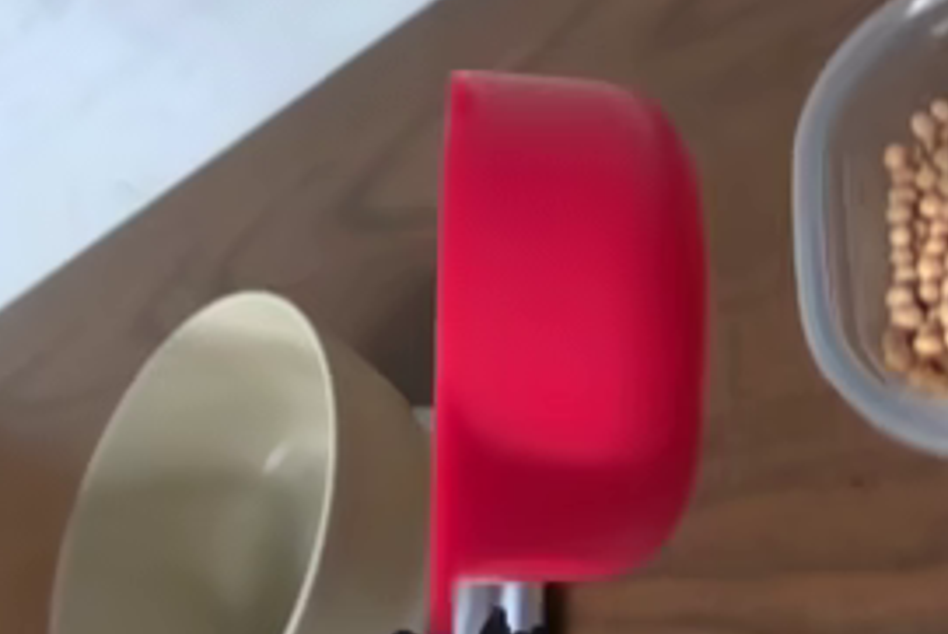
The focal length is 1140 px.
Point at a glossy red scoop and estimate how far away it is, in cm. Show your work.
Location: (571, 271)
Endpoints: (439, 352), (702, 361)
Apparent span = √((702 − 439)² + (361 − 352)²) = 263 px
Real span ≈ 2.2 cm
Depth = focal length × real span ÷ apparent span = 1140 × 2.2 ÷ 263 = 9.5 cm
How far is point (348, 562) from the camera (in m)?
0.318
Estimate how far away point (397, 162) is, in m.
0.554
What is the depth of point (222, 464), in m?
0.445
